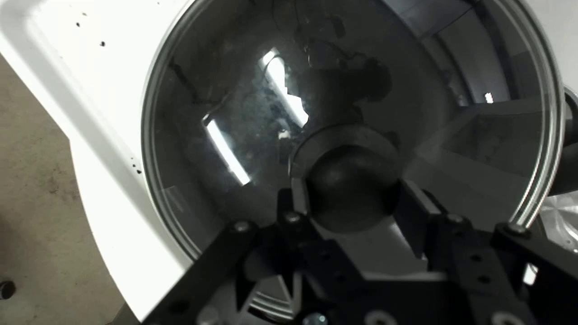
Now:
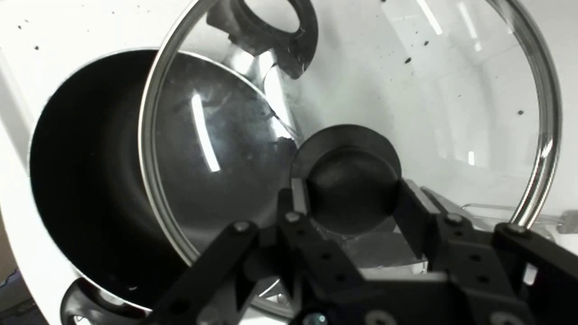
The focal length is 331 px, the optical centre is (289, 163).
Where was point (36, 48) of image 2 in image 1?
[103, 48]
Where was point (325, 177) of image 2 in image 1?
moved
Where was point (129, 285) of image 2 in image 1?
hidden
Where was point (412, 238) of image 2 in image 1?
on the gripper
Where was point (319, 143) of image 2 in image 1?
moved
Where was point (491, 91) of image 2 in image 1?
out of view
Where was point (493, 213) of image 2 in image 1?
out of view
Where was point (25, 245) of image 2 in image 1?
[135, 286]
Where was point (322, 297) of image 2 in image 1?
on the gripper
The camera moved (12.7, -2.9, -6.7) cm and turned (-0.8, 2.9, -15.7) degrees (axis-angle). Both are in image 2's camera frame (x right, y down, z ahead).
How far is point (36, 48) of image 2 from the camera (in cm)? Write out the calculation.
Same point in image 1: (103, 48)
Lens distortion: small
Without the rotation = (103, 48) rotated by (0.8, -2.9, 15.7) degrees = (120, -10)
Shift in x = 120 − 36 = 84 px
Pixels from centre = 120 − 289 = -169 px
Depth = (focal length × move right − pixels from centre × move ahead) ÷ shift = (331 × 12.7 − (-169) × (-6.7)) ÷ 84 = (4203.7 − 1132.3) ÷ 84 = 3071.4 ÷ 84 = 36.6 cm
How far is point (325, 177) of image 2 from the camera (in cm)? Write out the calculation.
Same point in image 1: it moved, so can't triangulate
Depth by eye ≈ 16.1 cm
